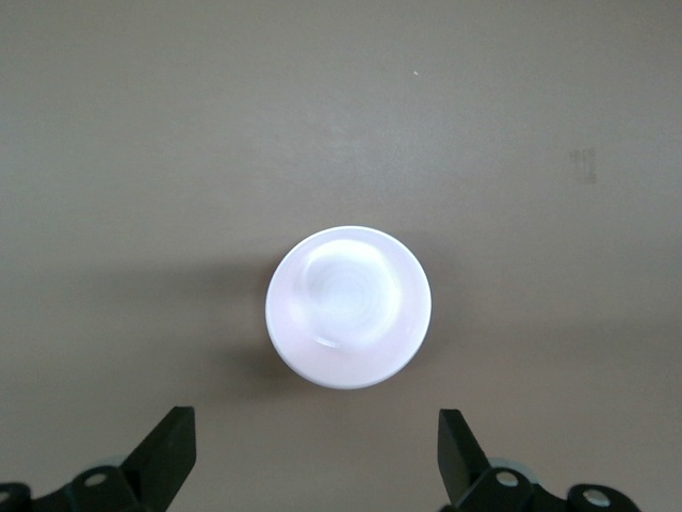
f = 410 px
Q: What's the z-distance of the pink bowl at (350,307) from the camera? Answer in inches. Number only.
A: 13.1
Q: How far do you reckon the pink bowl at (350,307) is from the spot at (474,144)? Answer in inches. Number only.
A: 6.4
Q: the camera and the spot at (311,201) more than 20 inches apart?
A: No
